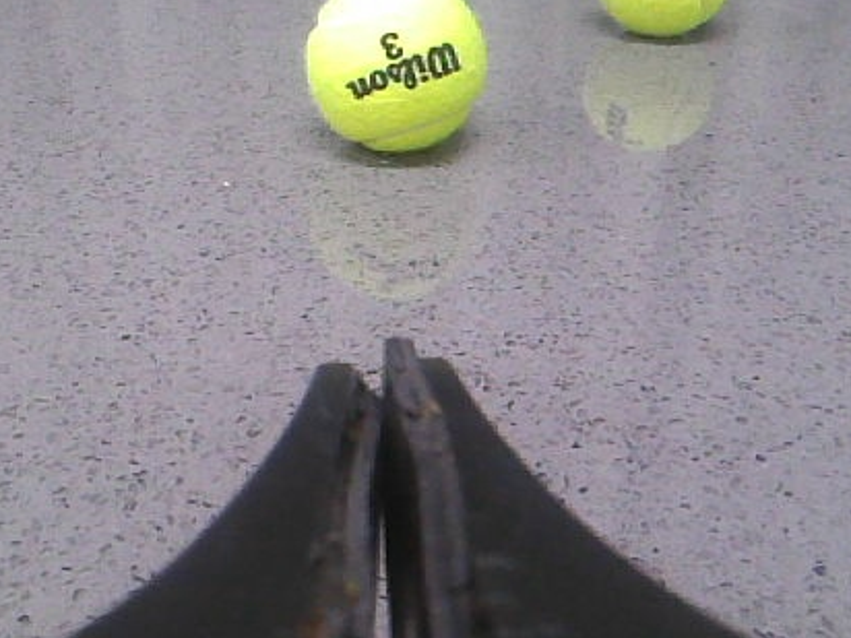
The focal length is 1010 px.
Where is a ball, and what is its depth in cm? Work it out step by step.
Location: (397, 46)
Endpoints: (306, 60), (486, 60)
Apparent span = 486 - 306 = 180 px
Physical span ~ 6.6 cm
Distance from the camera = focal length * physical span / apparent span = 1010 * 6.6 / 180 = 37.0 cm
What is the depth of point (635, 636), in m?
0.07
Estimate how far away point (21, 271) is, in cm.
30.6
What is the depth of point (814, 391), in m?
0.26
